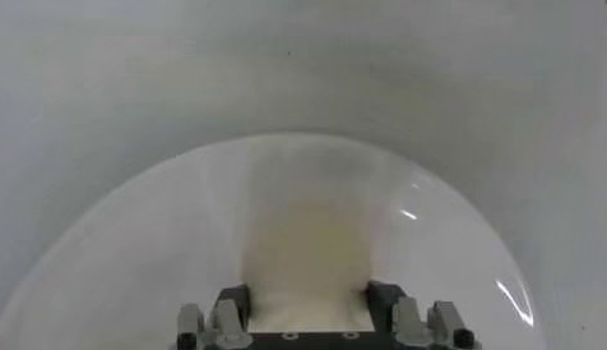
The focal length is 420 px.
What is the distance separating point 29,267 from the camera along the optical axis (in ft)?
0.690

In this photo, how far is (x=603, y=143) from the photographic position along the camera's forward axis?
294 mm

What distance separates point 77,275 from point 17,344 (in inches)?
1.59

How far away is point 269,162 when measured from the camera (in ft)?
0.714

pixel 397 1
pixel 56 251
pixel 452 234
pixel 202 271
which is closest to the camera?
pixel 56 251

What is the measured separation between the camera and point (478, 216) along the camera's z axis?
0.784 ft

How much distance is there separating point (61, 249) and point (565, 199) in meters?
0.305

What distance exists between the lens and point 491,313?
248 mm

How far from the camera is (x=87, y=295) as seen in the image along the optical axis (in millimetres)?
200

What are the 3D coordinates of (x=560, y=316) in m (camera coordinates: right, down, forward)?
(0.173, 0.095, 0.281)

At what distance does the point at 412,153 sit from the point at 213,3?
0.479 feet

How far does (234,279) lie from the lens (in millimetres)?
236

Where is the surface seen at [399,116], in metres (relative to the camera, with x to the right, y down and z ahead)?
(0.059, -0.035, 0.261)

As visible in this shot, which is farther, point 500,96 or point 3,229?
point 500,96

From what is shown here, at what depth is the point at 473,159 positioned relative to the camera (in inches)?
10.68

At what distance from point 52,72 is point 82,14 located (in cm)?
3.4

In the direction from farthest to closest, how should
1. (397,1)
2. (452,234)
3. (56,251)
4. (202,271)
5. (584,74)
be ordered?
(584,74), (397,1), (452,234), (202,271), (56,251)

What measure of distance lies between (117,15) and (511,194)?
0.260 m

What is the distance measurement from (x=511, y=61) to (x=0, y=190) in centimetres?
31.1

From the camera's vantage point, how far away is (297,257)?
247 millimetres

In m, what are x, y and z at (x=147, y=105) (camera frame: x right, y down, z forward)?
(-0.085, -0.038, 0.228)

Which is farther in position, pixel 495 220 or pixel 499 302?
pixel 495 220

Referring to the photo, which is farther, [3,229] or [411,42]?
[411,42]
